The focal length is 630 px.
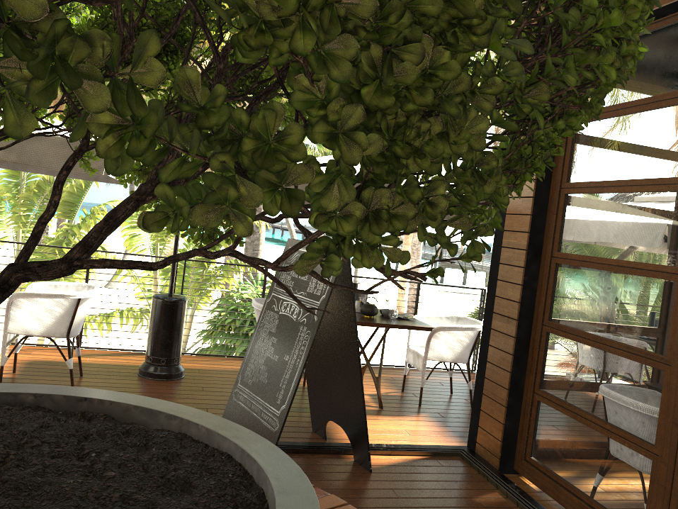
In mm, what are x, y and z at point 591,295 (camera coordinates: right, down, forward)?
(1492, 241, 3721)

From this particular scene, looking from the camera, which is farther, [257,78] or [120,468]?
[120,468]

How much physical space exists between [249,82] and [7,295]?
1412 millimetres

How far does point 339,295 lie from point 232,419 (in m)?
1.10

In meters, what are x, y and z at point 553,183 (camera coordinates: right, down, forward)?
(1.42, -0.47, 4.15)

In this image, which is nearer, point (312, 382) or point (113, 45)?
point (113, 45)

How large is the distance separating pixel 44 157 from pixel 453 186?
3.39 m

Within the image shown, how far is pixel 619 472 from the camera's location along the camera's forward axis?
3.37m

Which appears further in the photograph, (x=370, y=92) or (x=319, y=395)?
(x=319, y=395)

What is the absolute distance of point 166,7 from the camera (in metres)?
2.27

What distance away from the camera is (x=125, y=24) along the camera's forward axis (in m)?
1.35

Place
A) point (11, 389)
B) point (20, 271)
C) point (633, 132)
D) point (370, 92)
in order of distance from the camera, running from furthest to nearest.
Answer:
point (633, 132), point (11, 389), point (20, 271), point (370, 92)

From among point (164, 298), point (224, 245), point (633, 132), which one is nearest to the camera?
point (633, 132)

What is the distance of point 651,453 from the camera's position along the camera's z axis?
316cm

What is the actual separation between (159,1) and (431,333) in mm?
4084

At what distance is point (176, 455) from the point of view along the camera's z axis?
1.82 m

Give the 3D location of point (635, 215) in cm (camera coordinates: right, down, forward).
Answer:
(162, -21, 343)

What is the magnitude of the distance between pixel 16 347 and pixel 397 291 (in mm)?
37880

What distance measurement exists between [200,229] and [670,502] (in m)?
2.55

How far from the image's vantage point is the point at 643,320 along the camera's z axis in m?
3.31

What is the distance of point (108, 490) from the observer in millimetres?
1498

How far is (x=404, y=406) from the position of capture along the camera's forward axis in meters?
5.60

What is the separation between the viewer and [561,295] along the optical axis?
13.1 ft
